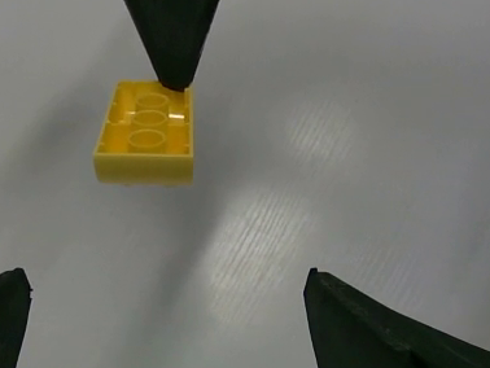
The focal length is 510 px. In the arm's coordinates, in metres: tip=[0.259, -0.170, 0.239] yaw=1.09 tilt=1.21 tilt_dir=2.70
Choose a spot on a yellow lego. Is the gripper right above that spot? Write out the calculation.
Yellow lego: pixel (145, 134)
Going straight down, the gripper lands at: (214, 354)
Error right in the picture ≈ -0.008 m
Error up in the picture ≈ 0.054 m
Picture right, in the arm's axes = (cos(yaw), sin(yaw)) = (cos(1.09), sin(1.09)) = (0.462, 0.887)
Picture up, in the arm's axes = (-sin(yaw), cos(yaw)) = (-0.887, 0.462)
Move = error right × picture right + error up × picture up = -0.008 × (0.462, 0.887) + 0.054 × (-0.887, 0.462) = (-0.052, 0.018) m
Target = tip + move = (0.259, -0.170) + (-0.052, 0.018) = (0.207, -0.152) m
Distance to move = √((-0.052)² + 0.018²) = 0.055 m
Lined up (within 0.02 m)? 0.055 ≥ 0.02, so no
